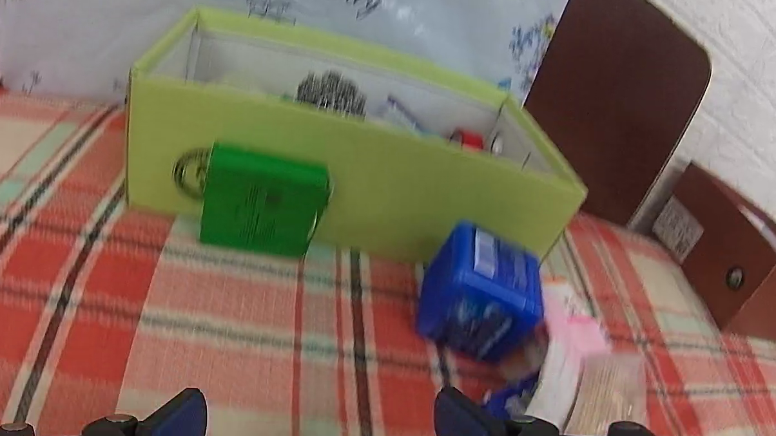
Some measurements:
Moving the green bin at (390, 190) over to the green box at (261, 210) requires a horizontal shift in the frame to the left.
In this picture, the blue box at (481, 293) is positioned, with respect to the green box at (261, 210), to the right.
In this shot, the vertical image direction of the green box at (261, 210) with respect to the blue box at (481, 293) is up.
Sliding the blue box at (481, 293) over to the green bin at (390, 190) would move it in the image in this vertical direction: up.
